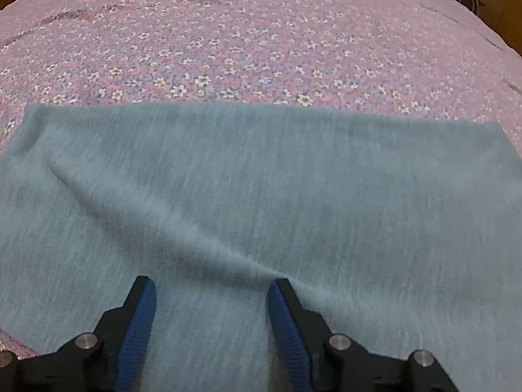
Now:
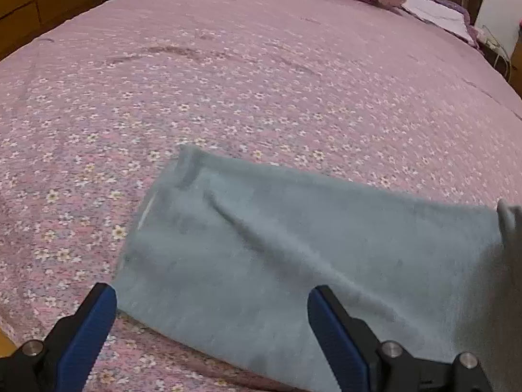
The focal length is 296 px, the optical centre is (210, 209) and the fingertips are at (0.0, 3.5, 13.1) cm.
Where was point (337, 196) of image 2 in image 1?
[219, 124]
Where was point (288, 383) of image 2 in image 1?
out of view
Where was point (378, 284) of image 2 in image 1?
[285, 250]
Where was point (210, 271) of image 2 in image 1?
[43, 251]
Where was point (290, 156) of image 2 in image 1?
[164, 89]
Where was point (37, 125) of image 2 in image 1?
out of view
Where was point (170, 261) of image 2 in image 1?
[3, 244]
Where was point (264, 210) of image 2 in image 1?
[110, 162]
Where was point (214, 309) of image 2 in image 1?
[50, 298]
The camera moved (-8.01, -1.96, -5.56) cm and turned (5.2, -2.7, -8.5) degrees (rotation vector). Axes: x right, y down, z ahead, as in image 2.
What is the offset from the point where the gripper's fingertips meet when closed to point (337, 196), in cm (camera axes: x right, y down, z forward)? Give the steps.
In image 1: (219, 124)
Lens distortion: too large to triangulate
Estimated depth ≈ 21.2 cm
Right of the camera ≈ 9.7 cm
Down from the camera ≈ -1.0 cm
Offset = (right, down, depth) − fingertips = (9.7, -1.0, 21.2) − (0.0, 3.5, 13.1) = (9.7, -4.5, 8.1) cm
If I closed now, would that point be between the fingertips? no
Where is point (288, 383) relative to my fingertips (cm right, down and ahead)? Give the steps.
In image 1: out of view, so can't triangulate
Estimated depth ≈ 14.7 cm
Right of the camera ≈ 4.6 cm
Down from the camera ≈ 10.1 cm
Offset = (right, down, depth) − fingertips = (4.6, 10.1, 14.7) − (0.0, 3.5, 13.1) = (4.6, 6.6, 1.6) cm
If I closed now, would that point be between the fingertips? no
